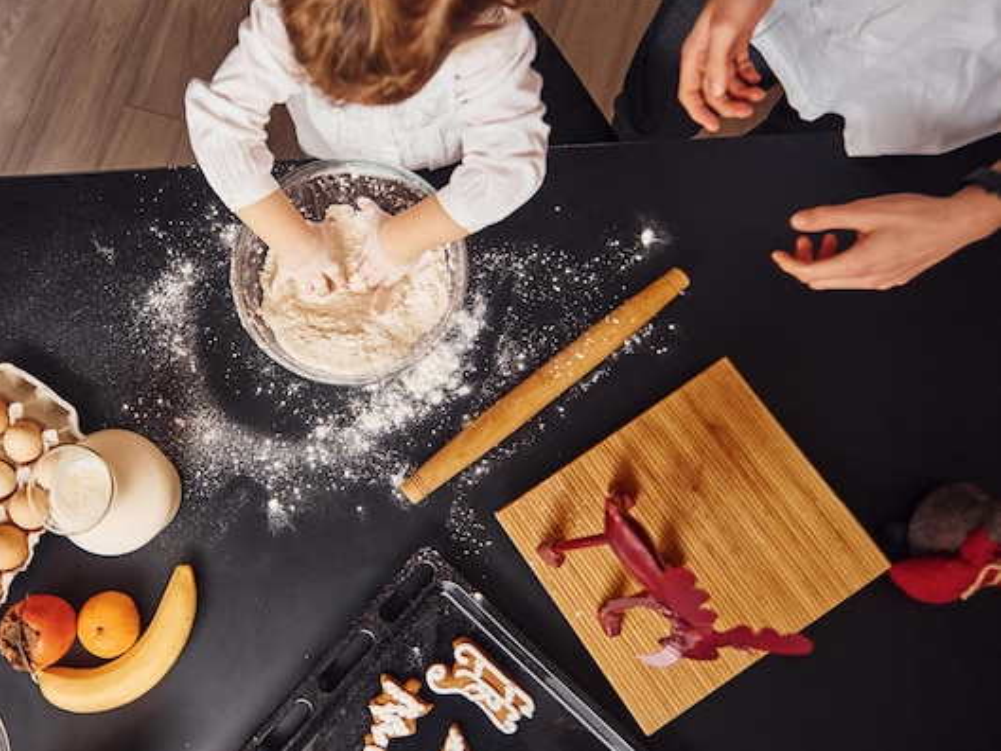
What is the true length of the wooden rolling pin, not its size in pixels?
about 0.34 metres

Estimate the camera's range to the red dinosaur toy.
about 1.31 metres

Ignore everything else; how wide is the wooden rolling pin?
about 0.03 metres

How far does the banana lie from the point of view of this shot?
about 1.42 metres

